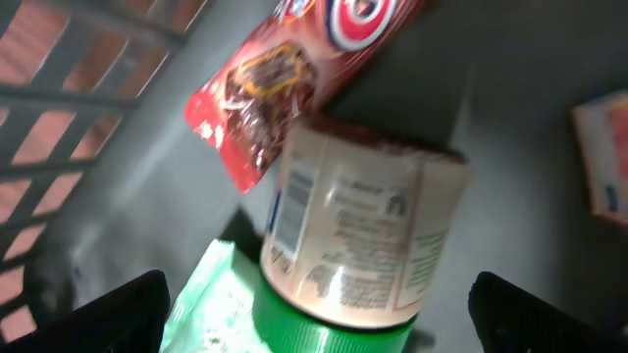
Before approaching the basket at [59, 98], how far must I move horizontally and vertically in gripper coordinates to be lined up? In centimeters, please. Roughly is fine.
Go 8 centimeters to the left and 5 centimeters up.

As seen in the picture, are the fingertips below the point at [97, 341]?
No.

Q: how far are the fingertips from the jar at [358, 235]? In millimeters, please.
Distance is 21 millimeters.

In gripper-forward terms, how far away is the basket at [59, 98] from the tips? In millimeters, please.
33 millimeters or so.

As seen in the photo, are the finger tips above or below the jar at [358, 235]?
The finger tips appear below the jar at [358, 235] in the photo.

